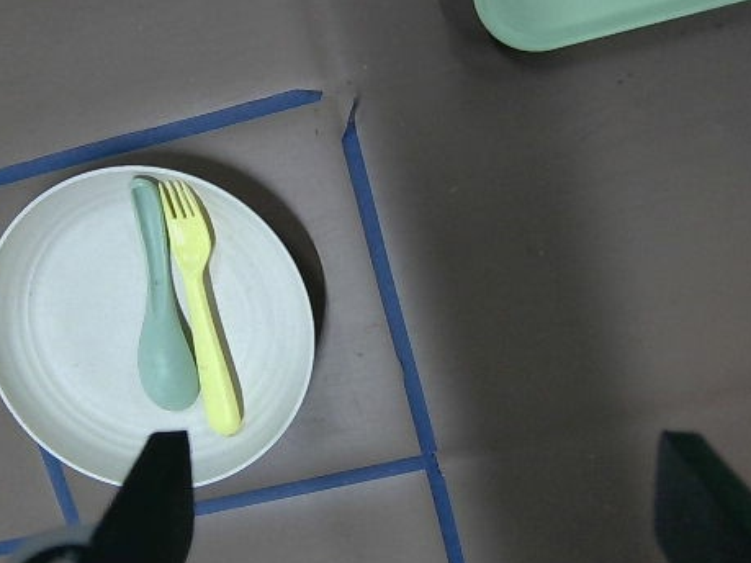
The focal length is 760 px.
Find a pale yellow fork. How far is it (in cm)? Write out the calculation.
Pixel: (202, 323)
Edges: (180, 180), (228, 436)
Apparent size = √((228 - 180)² + (436 - 180)²) = 260 px
Real size ≈ 16.0 cm
Distance from the camera = focal length × real size / apparent size = 760 × 16.0 / 260 = 46.8 cm
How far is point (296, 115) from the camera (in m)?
0.44
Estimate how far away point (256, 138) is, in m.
0.44
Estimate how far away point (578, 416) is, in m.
0.46
